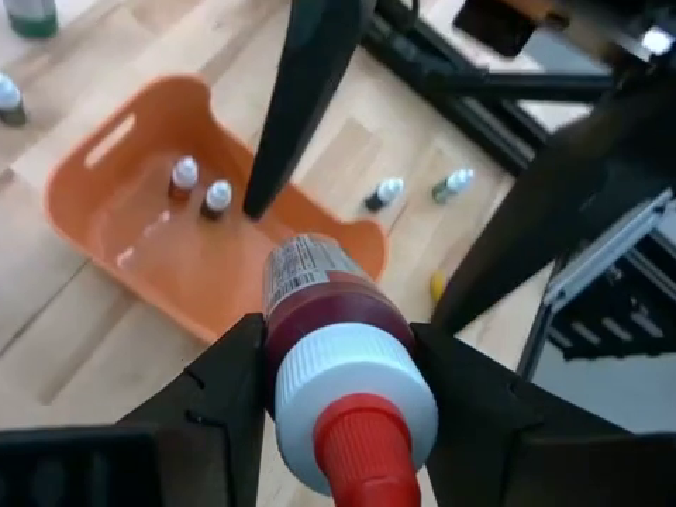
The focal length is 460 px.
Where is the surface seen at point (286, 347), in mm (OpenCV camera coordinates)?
(-10, 18, 87)

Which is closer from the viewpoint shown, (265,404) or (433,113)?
(265,404)

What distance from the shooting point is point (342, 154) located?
439mm

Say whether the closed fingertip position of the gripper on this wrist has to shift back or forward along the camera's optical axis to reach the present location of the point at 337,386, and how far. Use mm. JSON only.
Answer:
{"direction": "back", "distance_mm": 38}

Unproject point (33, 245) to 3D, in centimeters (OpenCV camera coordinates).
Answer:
(-21.5, -0.6, 30.2)

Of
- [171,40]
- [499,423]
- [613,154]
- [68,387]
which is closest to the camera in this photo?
[499,423]

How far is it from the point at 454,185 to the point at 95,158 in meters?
0.314

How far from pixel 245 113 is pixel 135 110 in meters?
0.128

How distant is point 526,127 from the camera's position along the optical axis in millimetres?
532

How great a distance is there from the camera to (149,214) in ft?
1.117

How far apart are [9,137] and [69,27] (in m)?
0.112

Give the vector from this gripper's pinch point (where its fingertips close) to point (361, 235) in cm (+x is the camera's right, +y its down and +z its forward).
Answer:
(1.6, -3.3, 23.8)

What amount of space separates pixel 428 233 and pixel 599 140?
0.351m

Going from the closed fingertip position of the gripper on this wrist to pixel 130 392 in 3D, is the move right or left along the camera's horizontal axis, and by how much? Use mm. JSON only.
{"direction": "left", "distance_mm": 145}

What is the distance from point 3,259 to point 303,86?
0.963 feet

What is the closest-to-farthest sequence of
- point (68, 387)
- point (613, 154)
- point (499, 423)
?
point (499, 423) → point (613, 154) → point (68, 387)

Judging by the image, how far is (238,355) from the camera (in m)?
0.078

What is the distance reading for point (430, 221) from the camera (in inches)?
18.14

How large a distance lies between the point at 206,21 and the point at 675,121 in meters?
0.418

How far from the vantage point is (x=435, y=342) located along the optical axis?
3.55 inches

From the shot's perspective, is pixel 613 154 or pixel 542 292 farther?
pixel 542 292

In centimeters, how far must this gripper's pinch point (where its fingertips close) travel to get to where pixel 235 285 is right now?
25.9

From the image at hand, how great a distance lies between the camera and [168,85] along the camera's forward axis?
0.974 ft

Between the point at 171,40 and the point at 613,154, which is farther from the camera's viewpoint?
the point at 171,40

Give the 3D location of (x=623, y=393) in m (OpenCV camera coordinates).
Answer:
(0.995, 0.492, 1.670)

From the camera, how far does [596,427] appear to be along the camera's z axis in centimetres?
6.0

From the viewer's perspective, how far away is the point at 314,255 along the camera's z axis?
0.400 ft
